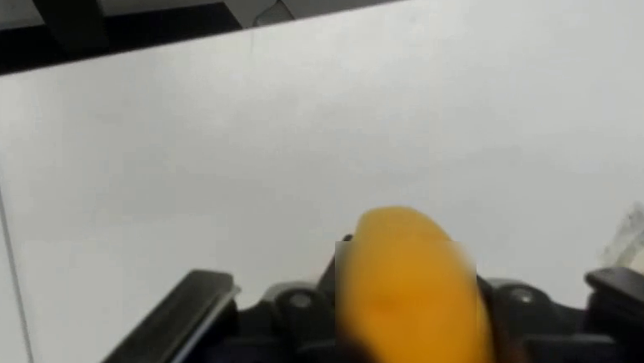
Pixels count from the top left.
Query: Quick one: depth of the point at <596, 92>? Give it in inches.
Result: I'd say 9.1 inches.
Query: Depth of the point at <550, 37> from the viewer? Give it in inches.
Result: Roughly 9.1 inches.
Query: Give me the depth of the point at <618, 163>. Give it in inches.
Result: Roughly 9.0 inches.
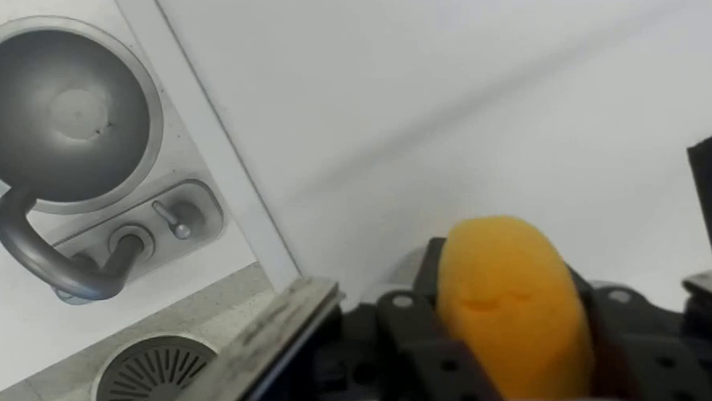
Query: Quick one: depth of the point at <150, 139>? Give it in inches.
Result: I'd say 20.8 inches.
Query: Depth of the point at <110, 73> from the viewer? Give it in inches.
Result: Roughly 20.6 inches.
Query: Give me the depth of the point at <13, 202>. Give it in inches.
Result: Roughly 15.7 inches.
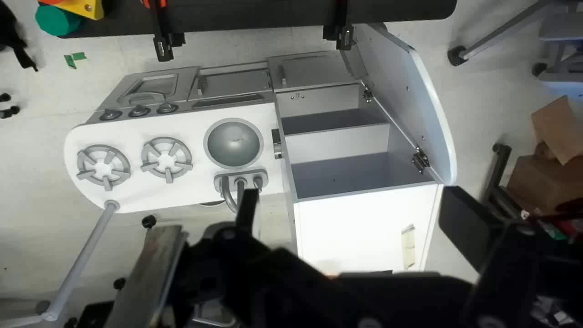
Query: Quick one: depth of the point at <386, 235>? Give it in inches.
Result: I'd say 24.6 inches.
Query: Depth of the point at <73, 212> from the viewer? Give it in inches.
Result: Roughly 61.5 inches.
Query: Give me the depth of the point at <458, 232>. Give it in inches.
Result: Roughly 5.8 inches.
